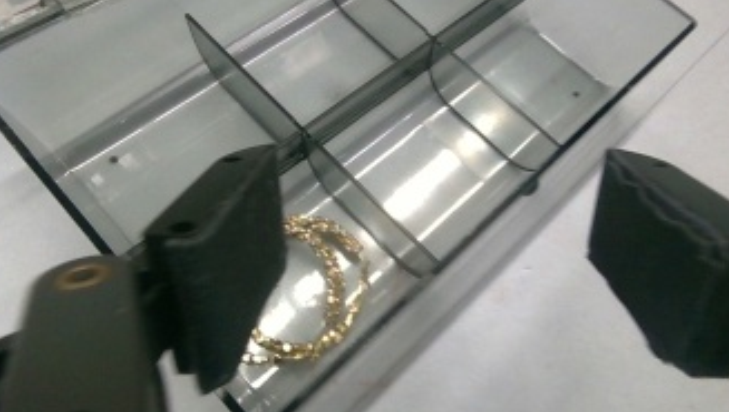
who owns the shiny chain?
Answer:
can't tell from the photo
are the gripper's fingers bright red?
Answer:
no, they're black
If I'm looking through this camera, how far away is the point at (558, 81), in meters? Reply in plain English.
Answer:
The estimated depth of the point at (558, 81) from the camera is 0.20 meters.
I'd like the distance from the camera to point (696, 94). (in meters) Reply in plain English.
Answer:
The picture puts point (696, 94) at a depth of 0.20 meters.
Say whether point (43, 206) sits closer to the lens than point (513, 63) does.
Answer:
Yes
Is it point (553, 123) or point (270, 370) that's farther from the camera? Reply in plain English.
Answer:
Between point (553, 123) and point (270, 370), the more distant from the lens is point (553, 123).
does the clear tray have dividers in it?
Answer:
yes, it does
